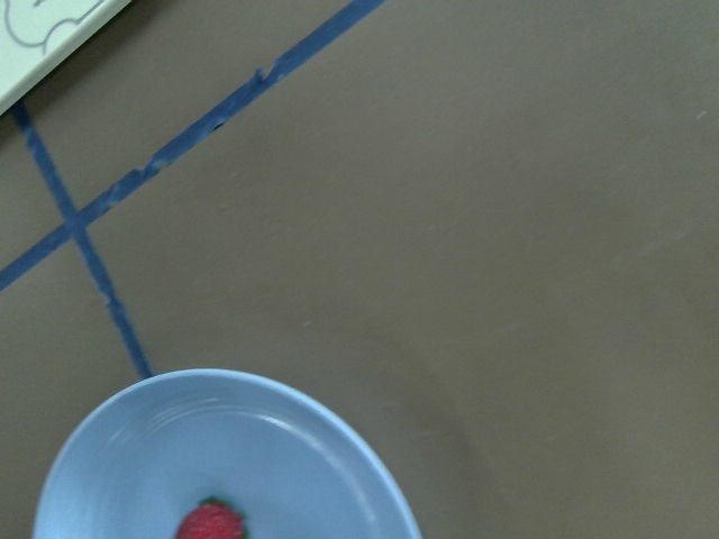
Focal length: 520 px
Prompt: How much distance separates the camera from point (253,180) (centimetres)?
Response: 26.1 centimetres

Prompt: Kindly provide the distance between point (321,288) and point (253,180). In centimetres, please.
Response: 6.5 centimetres

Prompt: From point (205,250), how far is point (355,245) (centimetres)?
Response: 8.0 centimetres

